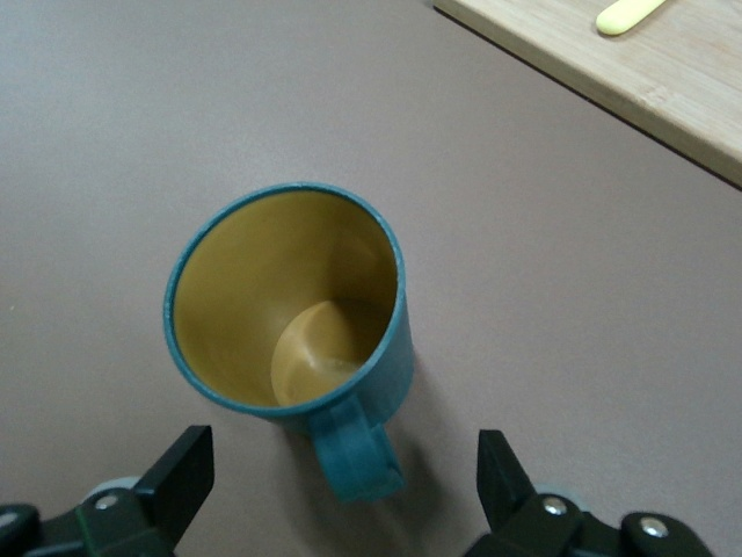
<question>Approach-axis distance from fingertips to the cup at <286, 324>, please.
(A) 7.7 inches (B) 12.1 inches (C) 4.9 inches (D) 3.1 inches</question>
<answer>D</answer>
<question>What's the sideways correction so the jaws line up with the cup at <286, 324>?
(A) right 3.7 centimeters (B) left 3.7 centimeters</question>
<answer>B</answer>
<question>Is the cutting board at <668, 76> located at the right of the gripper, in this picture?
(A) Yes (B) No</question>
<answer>A</answer>
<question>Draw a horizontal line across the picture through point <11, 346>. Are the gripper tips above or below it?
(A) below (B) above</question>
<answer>A</answer>
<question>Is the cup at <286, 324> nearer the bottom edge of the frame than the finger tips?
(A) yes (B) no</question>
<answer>B</answer>
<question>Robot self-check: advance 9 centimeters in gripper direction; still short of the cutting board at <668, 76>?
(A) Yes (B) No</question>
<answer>A</answer>
